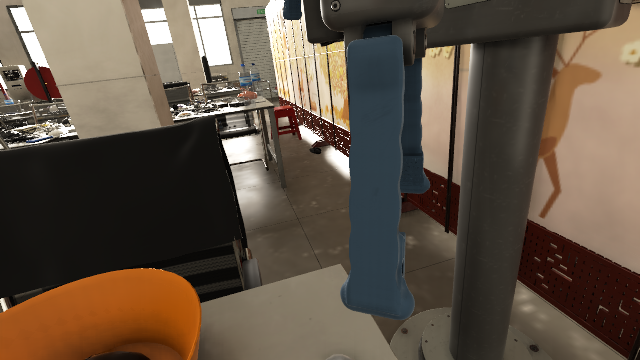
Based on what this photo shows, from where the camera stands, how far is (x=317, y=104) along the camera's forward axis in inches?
149.21

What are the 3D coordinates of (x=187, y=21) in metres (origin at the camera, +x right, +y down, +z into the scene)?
(-2.566, -3.069, 5.800)

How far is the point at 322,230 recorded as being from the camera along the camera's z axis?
1954mm

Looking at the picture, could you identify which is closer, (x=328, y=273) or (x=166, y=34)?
(x=328, y=273)

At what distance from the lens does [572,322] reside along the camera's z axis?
1146 mm

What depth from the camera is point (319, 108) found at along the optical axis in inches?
145.29

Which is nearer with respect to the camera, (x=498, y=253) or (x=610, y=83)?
(x=498, y=253)

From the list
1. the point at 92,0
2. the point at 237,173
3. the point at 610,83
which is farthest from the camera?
the point at 237,173

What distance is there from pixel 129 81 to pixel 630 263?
90.36 inches

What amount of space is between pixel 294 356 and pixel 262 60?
33.358 ft

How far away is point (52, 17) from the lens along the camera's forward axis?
1.515m

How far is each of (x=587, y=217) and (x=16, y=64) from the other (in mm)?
11690

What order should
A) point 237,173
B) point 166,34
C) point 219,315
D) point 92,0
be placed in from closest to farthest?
point 219,315
point 92,0
point 237,173
point 166,34

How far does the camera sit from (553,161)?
1034 mm

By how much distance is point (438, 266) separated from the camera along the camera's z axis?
4.976 feet

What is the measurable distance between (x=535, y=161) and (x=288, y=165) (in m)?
2.743

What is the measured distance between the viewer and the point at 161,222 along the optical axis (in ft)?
2.169

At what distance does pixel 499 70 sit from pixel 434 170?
3.868 feet

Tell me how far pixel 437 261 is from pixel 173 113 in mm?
2276

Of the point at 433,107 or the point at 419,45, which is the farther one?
the point at 433,107

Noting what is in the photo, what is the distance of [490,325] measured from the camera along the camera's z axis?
79.5 cm

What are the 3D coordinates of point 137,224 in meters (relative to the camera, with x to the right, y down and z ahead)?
(-0.396, 0.097, 0.650)

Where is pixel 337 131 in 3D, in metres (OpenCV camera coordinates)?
(0.188, -0.522, 3.221)
